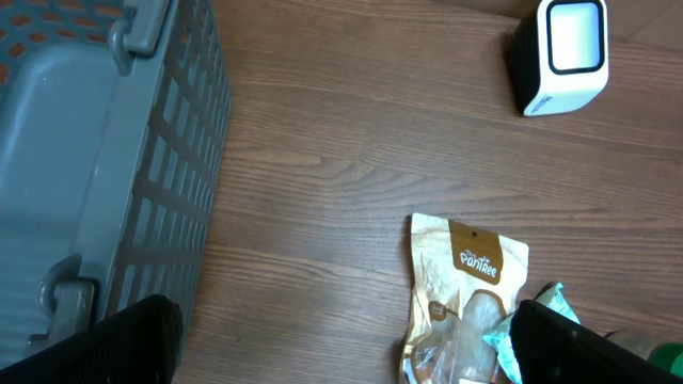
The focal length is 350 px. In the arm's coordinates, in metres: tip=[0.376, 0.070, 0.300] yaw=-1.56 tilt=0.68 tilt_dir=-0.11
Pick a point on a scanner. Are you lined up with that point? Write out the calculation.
Scanner: pixel (566, 54)
Where the gripper would land, going straight down: (314, 282)
Gap right in the picture ≈ 0.284 m
Gap up in the picture ≈ 0.261 m
Picture right, in the arm's axes = (cos(yaw), sin(yaw)) = (cos(-1.56), sin(-1.56)) = (0.011, -1.000)
Picture up, in the arm's axes = (-sin(yaw), cos(yaw)) = (1.000, 0.011)
Move = gap right × picture right + gap up × picture up = 0.284 × (0.011, -1.000) + 0.261 × (1.000, 0.011) = (0.264, -0.281) m
Goal = tip + move = (0.376, 0.070) + (0.264, -0.281) = (0.640, -0.211) m
Length of the move = √(0.264² + (-0.281)²) = 0.386 m
Lined up (within 0.02 m)? 0.386 ≥ 0.02, so no
